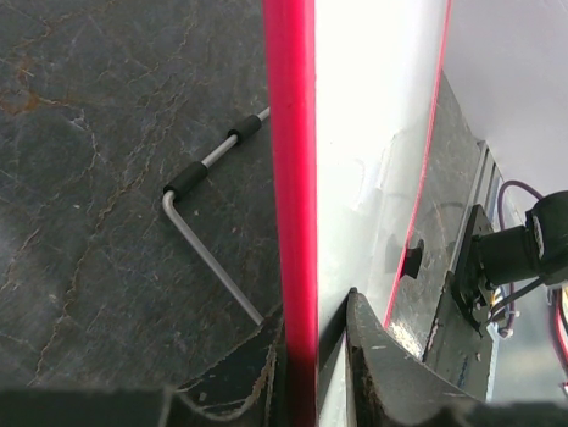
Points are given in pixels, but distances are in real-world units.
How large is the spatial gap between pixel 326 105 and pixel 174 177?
174mm

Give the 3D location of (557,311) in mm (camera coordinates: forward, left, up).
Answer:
(797, -486, -173)

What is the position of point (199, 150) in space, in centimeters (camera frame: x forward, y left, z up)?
(26.8, 4.5, 3.4)

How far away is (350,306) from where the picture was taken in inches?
5.06

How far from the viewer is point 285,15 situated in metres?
0.07

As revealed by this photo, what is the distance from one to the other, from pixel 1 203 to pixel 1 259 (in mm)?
21

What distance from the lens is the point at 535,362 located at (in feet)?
2.10

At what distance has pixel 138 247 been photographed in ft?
0.72

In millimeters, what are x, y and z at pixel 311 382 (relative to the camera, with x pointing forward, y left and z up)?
(101, -6, -37)

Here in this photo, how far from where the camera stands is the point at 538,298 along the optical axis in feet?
2.47

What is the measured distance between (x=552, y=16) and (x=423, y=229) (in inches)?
16.50

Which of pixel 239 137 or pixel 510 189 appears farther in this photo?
pixel 510 189

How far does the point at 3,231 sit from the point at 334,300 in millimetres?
128

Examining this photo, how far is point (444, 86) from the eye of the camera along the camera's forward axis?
2.285 feet

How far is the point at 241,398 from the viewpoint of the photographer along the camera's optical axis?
74 mm

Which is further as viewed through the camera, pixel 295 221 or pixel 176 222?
pixel 176 222

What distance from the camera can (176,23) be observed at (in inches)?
11.31

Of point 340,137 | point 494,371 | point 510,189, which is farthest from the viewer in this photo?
point 510,189

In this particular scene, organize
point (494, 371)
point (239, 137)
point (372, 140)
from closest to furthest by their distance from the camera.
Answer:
point (372, 140) < point (239, 137) < point (494, 371)

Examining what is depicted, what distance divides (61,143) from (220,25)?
152 mm

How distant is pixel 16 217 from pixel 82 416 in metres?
0.17

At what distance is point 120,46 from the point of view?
250 mm

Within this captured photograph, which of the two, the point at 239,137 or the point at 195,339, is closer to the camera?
the point at 195,339
